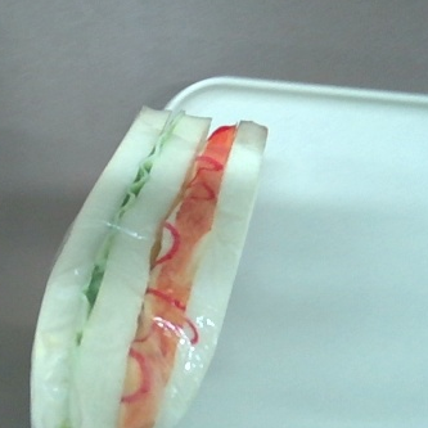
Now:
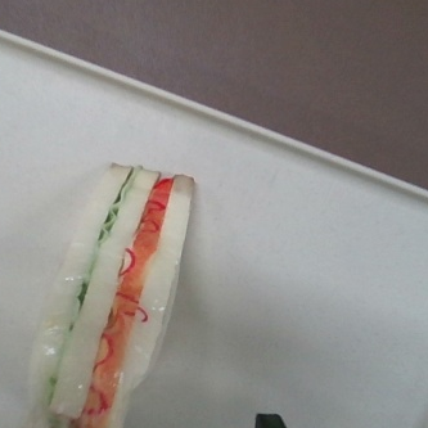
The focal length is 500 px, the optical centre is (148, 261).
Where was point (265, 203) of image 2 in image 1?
out of view
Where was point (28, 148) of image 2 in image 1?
[336, 188]
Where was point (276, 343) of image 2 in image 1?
out of view
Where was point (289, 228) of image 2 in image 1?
out of view
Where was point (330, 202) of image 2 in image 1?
out of view
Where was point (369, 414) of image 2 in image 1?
out of view
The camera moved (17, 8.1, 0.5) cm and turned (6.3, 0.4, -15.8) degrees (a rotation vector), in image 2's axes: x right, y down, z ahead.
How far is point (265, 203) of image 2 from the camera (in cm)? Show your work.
Same point in image 1: out of view, so can't triangulate
Depth ≈ 26.9 cm
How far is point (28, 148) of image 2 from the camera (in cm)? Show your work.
Same point in image 1: (336, 188)
Lens distortion: small
Without the rotation = (336, 188) rotated by (-6.3, -0.4, 15.8) degrees = (336, 296)
Parallax in x = 336 − 28 = 308 px
Pixels from centre = 336 − 148 = 188 px
Depth = (focal length × move right − pixels from centre × move ahead) ÷ parallax = (500 × 17 − 188 × 0.5) ÷ 308 = (8500 − 94) ÷ 308 = 8406 ÷ 308 = 27.3 cm
